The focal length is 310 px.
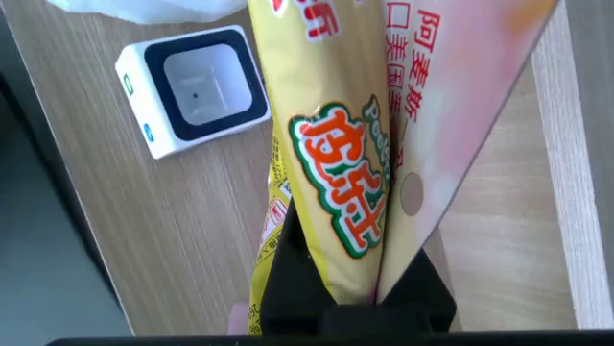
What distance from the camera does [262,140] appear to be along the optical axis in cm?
34.8

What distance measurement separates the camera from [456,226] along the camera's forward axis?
1.458ft

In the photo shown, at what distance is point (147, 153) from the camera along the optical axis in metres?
0.29

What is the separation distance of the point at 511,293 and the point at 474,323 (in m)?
0.09

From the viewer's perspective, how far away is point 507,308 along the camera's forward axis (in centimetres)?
42.9

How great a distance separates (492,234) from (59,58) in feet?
1.63

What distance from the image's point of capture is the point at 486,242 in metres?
0.41

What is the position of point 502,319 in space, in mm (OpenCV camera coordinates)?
(275, 212, 436)

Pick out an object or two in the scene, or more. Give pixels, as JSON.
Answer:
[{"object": "snack bag", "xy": [365, 164]}, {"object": "white barcode scanner", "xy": [196, 91]}]

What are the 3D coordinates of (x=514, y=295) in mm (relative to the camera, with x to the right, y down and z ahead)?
(279, 170, 417)

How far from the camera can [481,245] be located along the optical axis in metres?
0.42

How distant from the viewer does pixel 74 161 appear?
0.26 meters

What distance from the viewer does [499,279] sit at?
422mm
